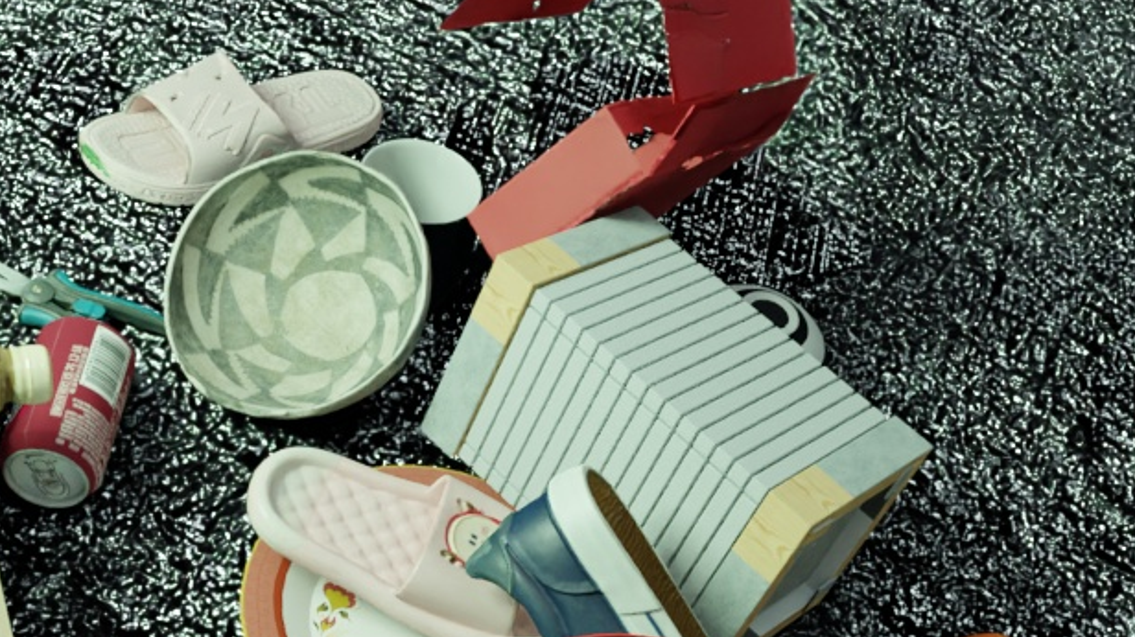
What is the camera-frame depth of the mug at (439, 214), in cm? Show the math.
Opposite edges: (381, 143), (454, 298)
True size parallel to the image plane ≈ 11.9 cm
Apparent size = √((454 − 381)² + (298 − 143)²) = 171 px
Focal length ≈ 1690 px
Distance from the camera = focal length × true size ÷ apparent size = 1690 × 11.9 ÷ 171 = 117.6 cm
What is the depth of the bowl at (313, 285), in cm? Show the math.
Opposite edges: (297, 150), (297, 419)
True size parallel to the image plane ≈ 17.6 cm
Apparent size = 419 − 150 = 269 px
Distance from the camera = focal length × true size ÷ apparent size = 1690 × 17.6 ÷ 269 = 110.6 cm
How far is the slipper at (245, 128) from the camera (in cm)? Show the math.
Opposite edges: (88, 170), (360, 78)
True size parallel to the image plane ≈ 20.9 cm
Apparent size = √((360 − 88)² + (170 − 78)²) = 287 px
Distance from the camera = focal length × true size ÷ apparent size = 1690 × 20.9 ÷ 287 = 123.1 cm
